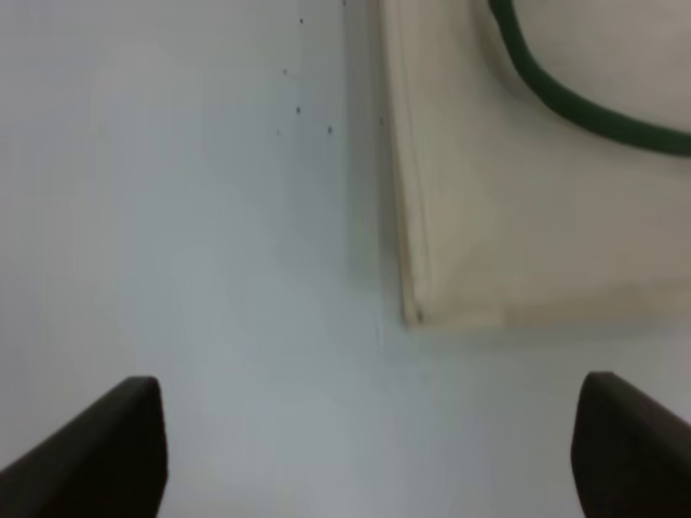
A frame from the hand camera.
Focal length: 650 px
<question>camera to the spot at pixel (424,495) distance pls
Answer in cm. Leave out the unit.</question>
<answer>39.2</answer>
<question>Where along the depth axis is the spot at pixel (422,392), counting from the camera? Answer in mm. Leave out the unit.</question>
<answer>402</answer>
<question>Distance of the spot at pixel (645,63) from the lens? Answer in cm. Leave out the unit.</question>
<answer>42.5</answer>
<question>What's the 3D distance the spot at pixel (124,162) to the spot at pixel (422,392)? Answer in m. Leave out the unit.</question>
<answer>0.242</answer>
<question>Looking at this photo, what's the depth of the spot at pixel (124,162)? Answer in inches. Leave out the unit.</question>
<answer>17.0</answer>
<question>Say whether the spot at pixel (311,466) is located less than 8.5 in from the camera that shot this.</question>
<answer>no</answer>
